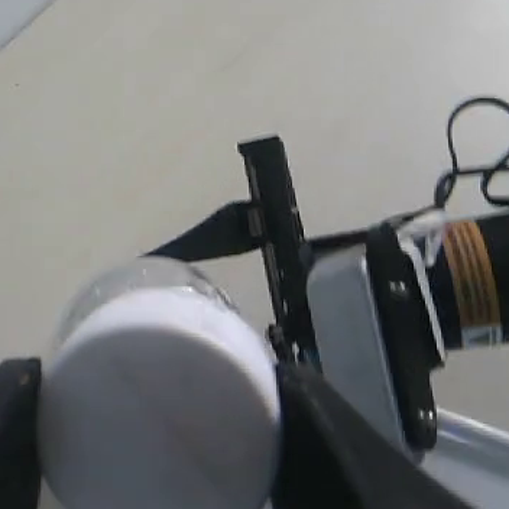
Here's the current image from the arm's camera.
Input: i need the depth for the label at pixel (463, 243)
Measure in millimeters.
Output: I'd estimate 286 millimeters.
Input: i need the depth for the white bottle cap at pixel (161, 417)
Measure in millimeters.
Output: I'd estimate 101 millimeters.
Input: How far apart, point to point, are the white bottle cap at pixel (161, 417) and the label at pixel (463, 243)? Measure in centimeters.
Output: Roughly 22.3 centimeters in a straight line.
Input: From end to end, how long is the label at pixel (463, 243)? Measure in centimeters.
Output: Looks like 5.1 centimeters.
